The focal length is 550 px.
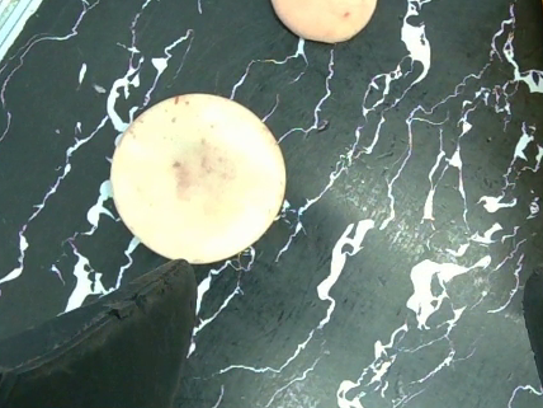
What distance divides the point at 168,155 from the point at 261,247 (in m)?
0.069

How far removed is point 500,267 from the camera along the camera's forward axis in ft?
1.008

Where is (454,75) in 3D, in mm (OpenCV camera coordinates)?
(106, -74, 305)

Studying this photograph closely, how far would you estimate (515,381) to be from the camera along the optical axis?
0.309 metres

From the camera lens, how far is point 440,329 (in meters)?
0.309

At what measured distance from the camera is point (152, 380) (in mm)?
126

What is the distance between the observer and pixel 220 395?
0.311 m

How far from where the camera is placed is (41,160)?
1.011 feet

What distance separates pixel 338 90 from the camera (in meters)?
0.306

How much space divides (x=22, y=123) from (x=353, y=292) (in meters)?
0.196

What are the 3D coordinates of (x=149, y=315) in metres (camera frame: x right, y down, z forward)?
(-0.025, 0.024, 0.123)

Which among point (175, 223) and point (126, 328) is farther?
point (175, 223)

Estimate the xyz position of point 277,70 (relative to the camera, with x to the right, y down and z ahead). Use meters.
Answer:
(0.004, -0.073, 0.306)

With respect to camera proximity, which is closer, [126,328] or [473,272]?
[126,328]

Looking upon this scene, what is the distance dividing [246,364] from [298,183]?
104 mm

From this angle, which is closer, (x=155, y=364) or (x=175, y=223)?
(x=155, y=364)

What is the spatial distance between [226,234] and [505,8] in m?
0.206

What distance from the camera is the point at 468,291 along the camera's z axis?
0.308 m

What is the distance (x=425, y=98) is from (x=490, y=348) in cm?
15.2

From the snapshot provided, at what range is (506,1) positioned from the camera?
303mm
